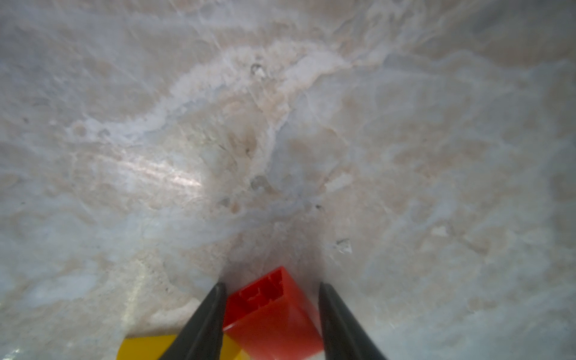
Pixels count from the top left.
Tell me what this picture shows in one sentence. Two dark gripper fingers are positioned around a red block, with a yellow object beside it, on a marbled surface.
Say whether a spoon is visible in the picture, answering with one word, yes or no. No
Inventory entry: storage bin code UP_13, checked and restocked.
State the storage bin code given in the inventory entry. UP_13
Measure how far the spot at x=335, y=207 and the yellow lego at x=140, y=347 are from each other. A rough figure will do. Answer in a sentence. I'd say 112 mm.
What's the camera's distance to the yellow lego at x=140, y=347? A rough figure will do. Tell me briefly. Roughly 98 mm.
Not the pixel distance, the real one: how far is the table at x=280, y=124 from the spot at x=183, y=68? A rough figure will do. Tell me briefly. Close to 34 mm.
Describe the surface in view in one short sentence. It is a glossy, marble-patterned surface in grey and beige with pale veins.
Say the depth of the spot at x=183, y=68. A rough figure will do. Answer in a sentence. It's about 63 mm away.
